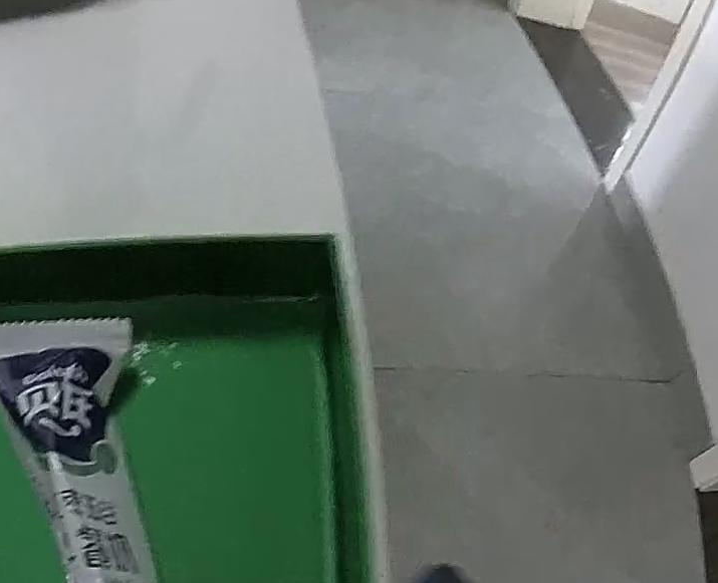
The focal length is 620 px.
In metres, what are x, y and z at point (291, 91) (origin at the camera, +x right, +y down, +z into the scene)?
(-0.029, -0.100, 0.299)

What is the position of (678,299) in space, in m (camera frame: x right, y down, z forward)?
(0.742, -0.015, 1.284)

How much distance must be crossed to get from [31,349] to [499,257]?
122.2cm

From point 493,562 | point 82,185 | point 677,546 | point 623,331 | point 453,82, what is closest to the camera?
point 82,185

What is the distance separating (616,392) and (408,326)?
0.462 m

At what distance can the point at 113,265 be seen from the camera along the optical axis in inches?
7.65

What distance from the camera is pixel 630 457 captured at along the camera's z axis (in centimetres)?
111.4

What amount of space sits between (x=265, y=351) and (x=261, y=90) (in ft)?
0.495

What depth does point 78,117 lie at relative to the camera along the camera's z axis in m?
0.270

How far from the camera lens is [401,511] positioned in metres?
0.965

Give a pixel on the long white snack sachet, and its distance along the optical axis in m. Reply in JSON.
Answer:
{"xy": [111, 559], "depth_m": 0.134}

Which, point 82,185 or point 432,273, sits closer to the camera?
point 82,185

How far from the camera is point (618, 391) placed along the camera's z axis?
1191 mm

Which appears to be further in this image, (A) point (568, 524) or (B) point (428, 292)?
(B) point (428, 292)

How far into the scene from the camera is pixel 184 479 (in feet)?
0.586

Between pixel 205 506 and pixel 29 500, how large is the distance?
0.186 feet

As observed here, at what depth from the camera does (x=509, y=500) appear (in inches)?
39.88

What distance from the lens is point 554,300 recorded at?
50.45 inches
